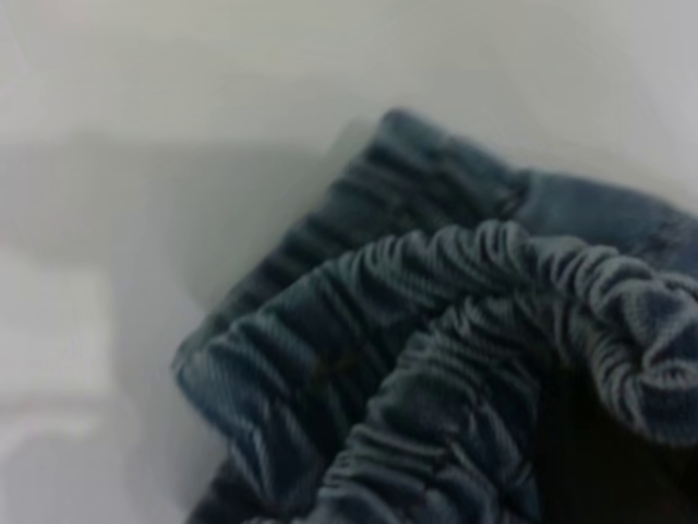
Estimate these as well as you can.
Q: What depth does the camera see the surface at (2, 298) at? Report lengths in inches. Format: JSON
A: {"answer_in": 6.7}
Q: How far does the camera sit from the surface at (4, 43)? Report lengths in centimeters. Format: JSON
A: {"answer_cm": 17.2}
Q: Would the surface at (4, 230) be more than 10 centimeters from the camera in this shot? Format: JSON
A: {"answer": true}
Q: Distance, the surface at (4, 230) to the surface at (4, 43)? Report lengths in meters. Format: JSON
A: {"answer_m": 0.048}
